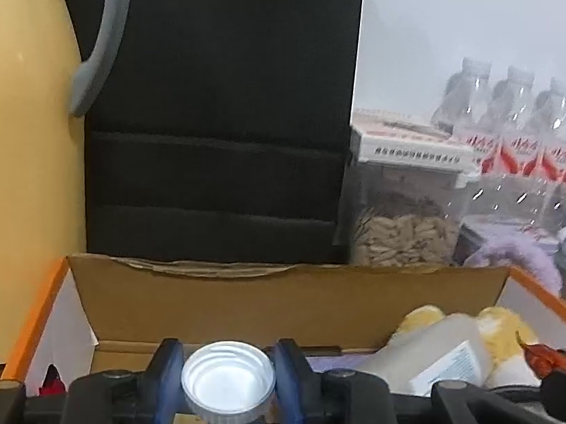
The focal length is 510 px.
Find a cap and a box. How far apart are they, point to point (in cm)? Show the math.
Cap: at (228, 382), depth: about 13.4 cm
Box: at (426, 290), depth: about 34.2 cm
Difference in the image plane: about 13.8 cm
Depth difference = 34.2 - 13.4 = 20.8 cm
Total distance = sqrt(difference in the image plane^2 + depth difference^2) = sqrt(13.8^2 + 20.8^2) = 25.0 cm
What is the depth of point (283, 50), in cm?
39.3
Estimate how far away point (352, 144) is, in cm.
39.7
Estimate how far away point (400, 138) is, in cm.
37.6
